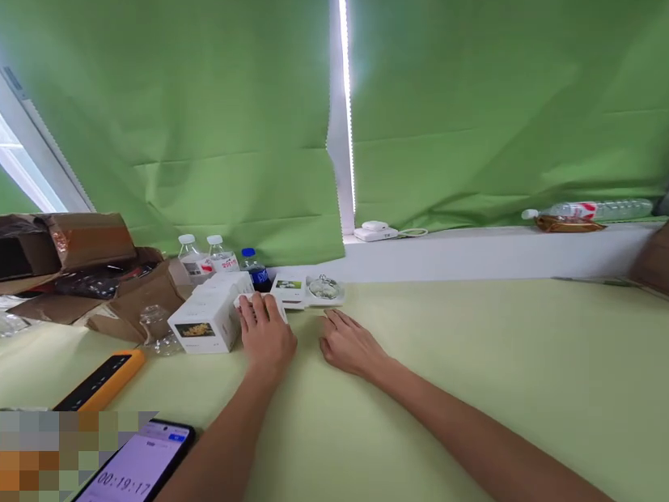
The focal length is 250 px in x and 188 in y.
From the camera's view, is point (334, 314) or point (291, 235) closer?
point (334, 314)

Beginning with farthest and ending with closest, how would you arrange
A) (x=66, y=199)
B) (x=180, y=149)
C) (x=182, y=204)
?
(x=66, y=199), (x=182, y=204), (x=180, y=149)

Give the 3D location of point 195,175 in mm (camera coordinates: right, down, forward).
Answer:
(-308, -221, 535)

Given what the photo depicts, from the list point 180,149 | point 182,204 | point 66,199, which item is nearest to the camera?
point 180,149

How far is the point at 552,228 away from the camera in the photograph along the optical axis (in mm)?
570

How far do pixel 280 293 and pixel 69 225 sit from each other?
16.16 inches

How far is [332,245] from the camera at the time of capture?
0.606 m

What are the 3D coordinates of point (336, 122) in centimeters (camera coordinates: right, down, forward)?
(0.2, -35.0, 52.7)

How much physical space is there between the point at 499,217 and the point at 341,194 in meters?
0.396

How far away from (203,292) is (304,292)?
0.728 ft

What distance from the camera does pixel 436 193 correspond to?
62.8 cm

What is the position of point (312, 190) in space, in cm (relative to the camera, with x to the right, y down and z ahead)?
(-5.1, -17.8, 56.3)

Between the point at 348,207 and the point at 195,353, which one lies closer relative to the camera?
the point at 195,353

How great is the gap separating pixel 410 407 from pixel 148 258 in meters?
0.566

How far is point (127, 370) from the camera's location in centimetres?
38.9

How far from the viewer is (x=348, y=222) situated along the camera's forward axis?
64.2 centimetres

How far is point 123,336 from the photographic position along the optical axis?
474 millimetres

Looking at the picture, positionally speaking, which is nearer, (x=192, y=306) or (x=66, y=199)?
(x=192, y=306)

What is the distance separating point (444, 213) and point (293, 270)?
424 millimetres

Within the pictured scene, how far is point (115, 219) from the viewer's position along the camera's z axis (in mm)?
463

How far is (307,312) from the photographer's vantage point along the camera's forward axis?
1.768 feet

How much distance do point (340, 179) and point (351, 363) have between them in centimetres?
47.9

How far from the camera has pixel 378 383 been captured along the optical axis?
33.7 centimetres
